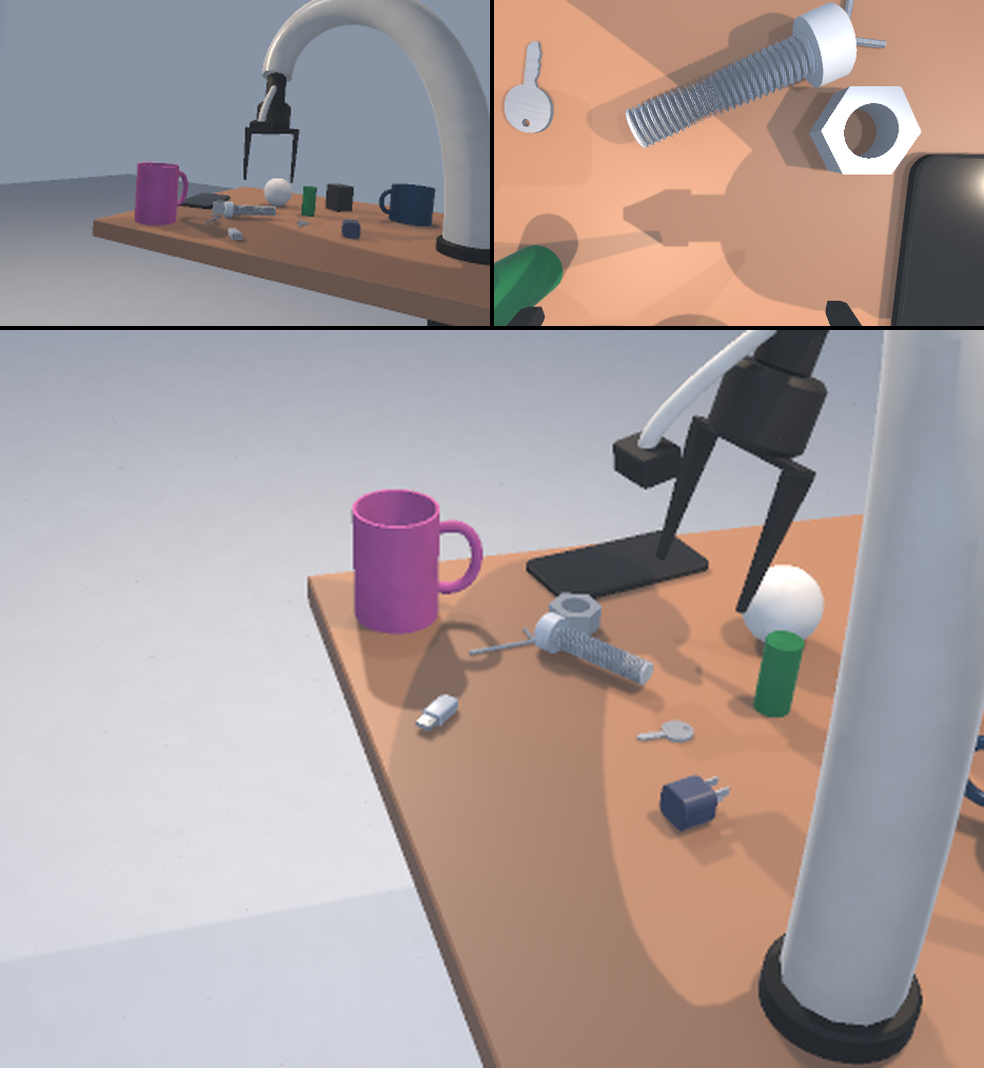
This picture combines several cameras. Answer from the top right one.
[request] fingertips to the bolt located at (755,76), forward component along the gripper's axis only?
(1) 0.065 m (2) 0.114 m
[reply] 1
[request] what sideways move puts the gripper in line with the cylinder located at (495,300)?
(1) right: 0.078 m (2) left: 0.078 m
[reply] 2
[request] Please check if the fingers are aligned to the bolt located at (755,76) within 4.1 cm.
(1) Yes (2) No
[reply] 2
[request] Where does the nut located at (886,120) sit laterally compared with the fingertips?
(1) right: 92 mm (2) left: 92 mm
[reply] 1
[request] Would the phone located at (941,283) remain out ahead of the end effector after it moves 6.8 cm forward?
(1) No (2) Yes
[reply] 1
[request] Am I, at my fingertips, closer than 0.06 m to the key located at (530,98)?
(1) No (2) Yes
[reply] 1
